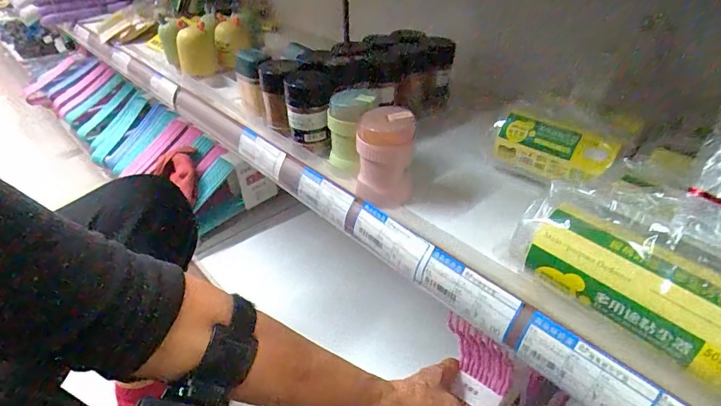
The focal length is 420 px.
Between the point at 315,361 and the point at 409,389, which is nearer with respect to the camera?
the point at 315,361

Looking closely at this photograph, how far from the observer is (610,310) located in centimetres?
26.3

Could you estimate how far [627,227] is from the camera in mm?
270

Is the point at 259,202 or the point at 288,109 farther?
the point at 259,202

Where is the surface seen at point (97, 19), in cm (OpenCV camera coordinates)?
(-59.5, -41.5, 95.1)

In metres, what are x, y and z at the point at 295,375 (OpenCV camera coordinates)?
(-0.052, 0.140, 0.341)

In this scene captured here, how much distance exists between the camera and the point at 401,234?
37.4 centimetres

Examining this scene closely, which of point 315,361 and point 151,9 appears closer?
point 315,361

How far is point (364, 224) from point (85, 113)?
1224 millimetres

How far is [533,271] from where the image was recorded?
30.0 cm

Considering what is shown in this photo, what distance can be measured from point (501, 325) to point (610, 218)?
0.11 meters

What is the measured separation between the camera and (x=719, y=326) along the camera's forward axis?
0.734ft

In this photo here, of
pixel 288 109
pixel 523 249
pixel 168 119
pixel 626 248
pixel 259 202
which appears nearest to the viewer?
pixel 626 248

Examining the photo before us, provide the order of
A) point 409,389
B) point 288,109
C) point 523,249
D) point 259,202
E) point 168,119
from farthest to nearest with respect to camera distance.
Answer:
point 168,119 → point 259,202 → point 288,109 → point 409,389 → point 523,249

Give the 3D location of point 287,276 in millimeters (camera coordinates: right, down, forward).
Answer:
(-141, 141, 805)

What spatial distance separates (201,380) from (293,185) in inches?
9.15

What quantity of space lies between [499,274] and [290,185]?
258 mm

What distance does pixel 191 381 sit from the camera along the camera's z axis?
0.982ft

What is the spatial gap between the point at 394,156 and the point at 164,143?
2.764 ft

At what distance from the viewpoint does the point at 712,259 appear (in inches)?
9.55

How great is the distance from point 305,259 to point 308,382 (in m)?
0.46

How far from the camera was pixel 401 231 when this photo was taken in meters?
0.38

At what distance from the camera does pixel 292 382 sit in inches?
13.33
